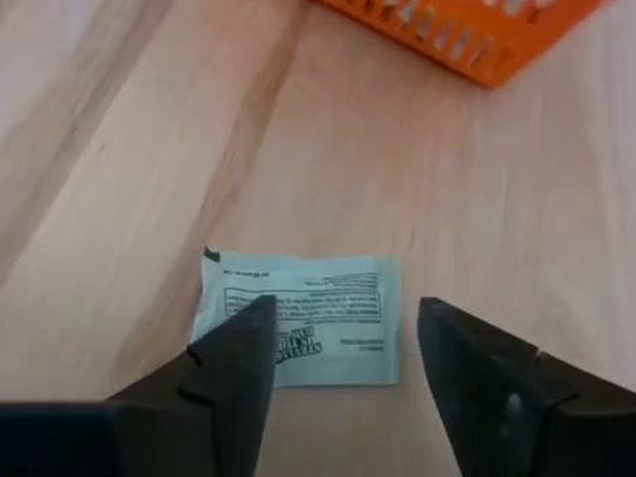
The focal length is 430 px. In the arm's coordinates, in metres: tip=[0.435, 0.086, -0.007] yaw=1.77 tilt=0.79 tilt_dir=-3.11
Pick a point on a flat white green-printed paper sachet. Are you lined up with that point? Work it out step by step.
Flat white green-printed paper sachet: at (300, 316)
Where the gripper would land, going straight down: (346, 314)
Gap right in the image ≈ -0.011 m
Gap up in the image ≈ -0.001 m
Image right, in the arm's axes = (cos(yaw), sin(yaw)) = (cos(1.77), sin(1.77)) = (-0.198, 0.980)
Image up, in the arm's axes = (-sin(yaw), cos(yaw)) = (-0.980, -0.198)
Move = gap right × image right + gap up × image up = -0.011 × (-0.198, 0.980) + (-0.001) × (-0.980, -0.198) = (0.003, -0.011) m
Goal = tip + move = (0.435, 0.086) + (0.003, -0.011) = (0.438, 0.075) m
Length of the move = √(0.003² + (-0.011)²) = 0.011 m
Lined up (within 0.02 m)? 0.011 < 0.02, so yes
